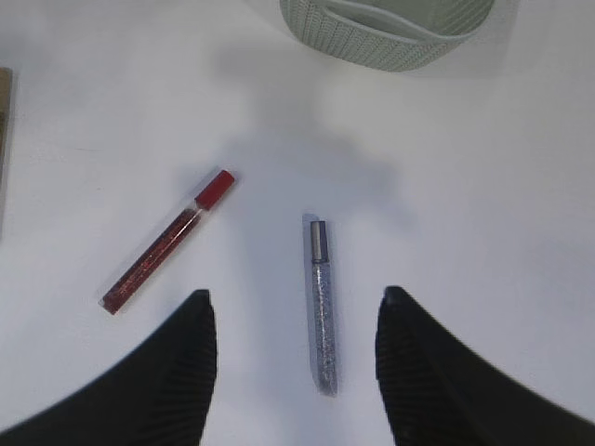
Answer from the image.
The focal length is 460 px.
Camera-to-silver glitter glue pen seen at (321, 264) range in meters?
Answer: It's 0.348 metres away.
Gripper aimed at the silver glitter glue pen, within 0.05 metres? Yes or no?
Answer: no
